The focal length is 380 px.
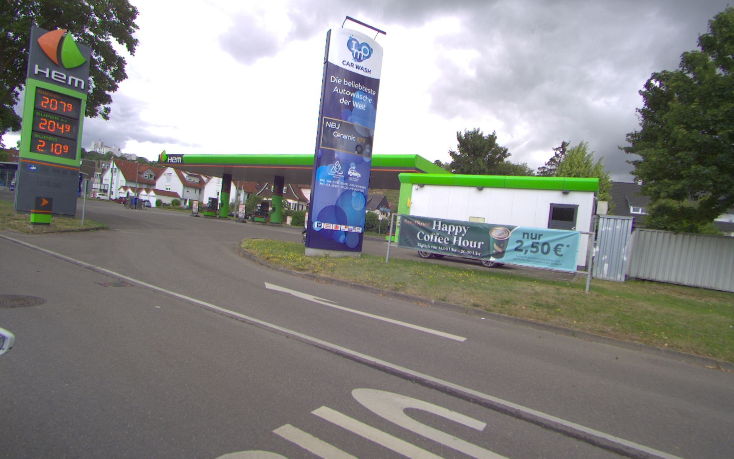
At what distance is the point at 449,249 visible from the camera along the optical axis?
1105 centimetres

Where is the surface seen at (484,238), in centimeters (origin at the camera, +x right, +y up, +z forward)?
(327, 3, 1060)

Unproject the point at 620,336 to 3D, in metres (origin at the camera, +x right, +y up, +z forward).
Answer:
(4.54, -1.67, 6.80)

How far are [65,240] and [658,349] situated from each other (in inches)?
633

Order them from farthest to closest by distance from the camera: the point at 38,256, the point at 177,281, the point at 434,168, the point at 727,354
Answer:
1. the point at 434,168
2. the point at 38,256
3. the point at 177,281
4. the point at 727,354

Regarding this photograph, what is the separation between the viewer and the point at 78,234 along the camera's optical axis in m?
14.0

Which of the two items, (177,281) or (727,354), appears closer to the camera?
(727,354)

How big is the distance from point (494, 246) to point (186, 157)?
32.4m

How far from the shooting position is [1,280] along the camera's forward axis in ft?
20.8

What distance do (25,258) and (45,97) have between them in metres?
11.1

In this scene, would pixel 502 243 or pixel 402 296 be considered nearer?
pixel 402 296

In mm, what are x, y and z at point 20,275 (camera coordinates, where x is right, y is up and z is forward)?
(-6359, -635, 6882)

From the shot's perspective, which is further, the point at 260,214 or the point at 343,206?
the point at 260,214

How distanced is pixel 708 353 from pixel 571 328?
6.58 feet

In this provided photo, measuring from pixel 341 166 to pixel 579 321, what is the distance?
27.5 feet

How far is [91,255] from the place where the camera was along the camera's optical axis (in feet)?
33.6

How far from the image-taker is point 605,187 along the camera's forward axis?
110 ft

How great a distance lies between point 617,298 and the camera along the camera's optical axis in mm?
8858

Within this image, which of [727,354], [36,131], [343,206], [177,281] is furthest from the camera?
[36,131]

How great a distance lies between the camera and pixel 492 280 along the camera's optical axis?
10.2 m

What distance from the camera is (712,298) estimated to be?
32.9 feet

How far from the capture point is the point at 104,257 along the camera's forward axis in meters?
10.1

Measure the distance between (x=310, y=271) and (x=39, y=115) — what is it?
14.5 metres
